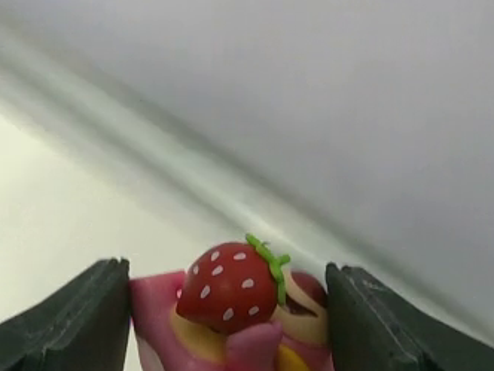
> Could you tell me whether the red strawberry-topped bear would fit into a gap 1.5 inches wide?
Yep.
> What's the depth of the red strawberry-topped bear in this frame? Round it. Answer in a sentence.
It's 5 inches away.
